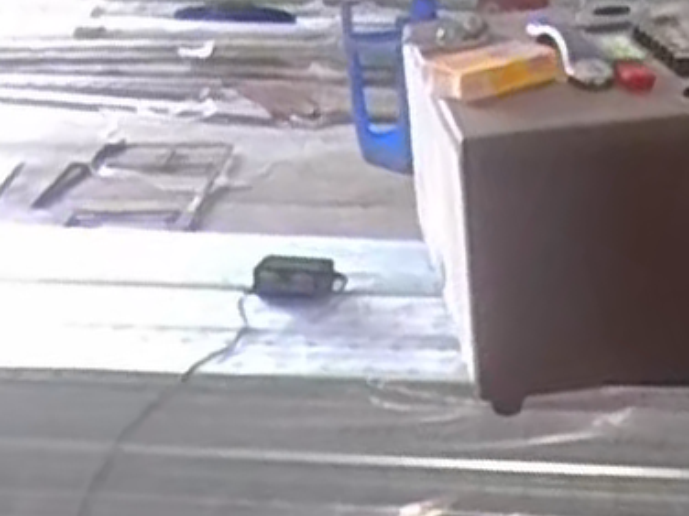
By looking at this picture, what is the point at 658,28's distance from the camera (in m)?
1.162

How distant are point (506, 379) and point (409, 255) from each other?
254 millimetres

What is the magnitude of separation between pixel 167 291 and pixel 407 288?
0.212 metres

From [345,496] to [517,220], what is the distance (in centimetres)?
26.9

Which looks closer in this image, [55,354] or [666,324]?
[666,324]

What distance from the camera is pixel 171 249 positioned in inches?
53.26

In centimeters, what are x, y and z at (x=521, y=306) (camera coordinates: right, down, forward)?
(13.2, 3.6, 103.6)

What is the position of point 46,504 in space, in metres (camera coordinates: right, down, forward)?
(-0.246, 0.204, 1.161)

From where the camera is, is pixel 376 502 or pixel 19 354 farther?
pixel 19 354

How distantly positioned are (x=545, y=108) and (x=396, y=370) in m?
0.234

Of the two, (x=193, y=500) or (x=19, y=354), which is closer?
(x=193, y=500)

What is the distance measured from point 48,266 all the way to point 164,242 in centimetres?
13.0

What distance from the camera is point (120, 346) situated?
1.146 metres

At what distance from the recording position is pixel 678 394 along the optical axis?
103.4 cm

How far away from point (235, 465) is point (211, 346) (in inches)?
3.92

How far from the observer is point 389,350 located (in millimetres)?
1123

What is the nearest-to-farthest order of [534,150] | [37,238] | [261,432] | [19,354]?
[534,150] → [261,432] → [19,354] → [37,238]

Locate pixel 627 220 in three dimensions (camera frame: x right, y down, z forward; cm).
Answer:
(20.6, -2.7, 100.2)

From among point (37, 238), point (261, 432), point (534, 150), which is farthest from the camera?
point (37, 238)

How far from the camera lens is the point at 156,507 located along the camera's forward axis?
43.68 inches

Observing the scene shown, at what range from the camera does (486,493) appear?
1.076 m

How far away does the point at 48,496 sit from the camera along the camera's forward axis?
1.158m

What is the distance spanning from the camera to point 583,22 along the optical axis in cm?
121.9
